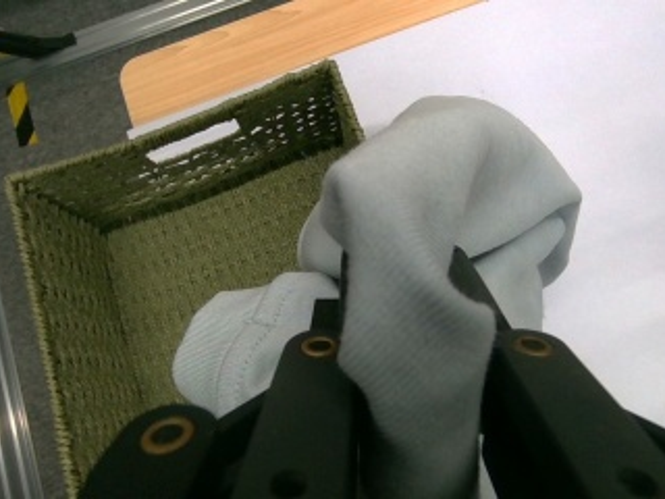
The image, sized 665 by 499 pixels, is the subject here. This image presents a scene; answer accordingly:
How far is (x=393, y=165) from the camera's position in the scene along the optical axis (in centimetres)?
7.7

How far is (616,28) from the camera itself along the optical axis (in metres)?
0.446

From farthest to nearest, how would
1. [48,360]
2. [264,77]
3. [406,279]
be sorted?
1. [264,77]
2. [48,360]
3. [406,279]

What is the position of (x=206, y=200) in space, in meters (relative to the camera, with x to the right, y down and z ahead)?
(-0.120, -0.047, 0.437)

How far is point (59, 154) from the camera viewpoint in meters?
1.190

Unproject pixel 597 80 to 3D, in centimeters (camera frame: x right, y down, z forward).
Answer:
(26.5, -16.9, 43.7)

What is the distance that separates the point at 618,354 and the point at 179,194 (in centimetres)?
41.9

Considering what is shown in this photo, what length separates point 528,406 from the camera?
63mm

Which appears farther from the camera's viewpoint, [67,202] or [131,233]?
[131,233]

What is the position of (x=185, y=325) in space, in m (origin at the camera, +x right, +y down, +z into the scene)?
(-0.132, 0.069, 0.414)

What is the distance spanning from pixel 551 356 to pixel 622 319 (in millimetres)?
388

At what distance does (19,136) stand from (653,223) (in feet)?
4.612

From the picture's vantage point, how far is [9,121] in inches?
48.12

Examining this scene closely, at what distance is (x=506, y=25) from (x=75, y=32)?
122.6 centimetres

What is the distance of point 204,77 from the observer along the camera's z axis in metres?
0.493

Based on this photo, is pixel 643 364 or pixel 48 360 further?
pixel 643 364

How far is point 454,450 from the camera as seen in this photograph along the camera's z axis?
70 mm

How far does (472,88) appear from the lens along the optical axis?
446 mm

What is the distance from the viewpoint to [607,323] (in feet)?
1.277

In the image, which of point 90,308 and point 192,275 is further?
point 192,275

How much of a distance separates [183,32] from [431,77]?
1014mm

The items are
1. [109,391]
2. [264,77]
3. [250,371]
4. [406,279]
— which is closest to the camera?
[406,279]
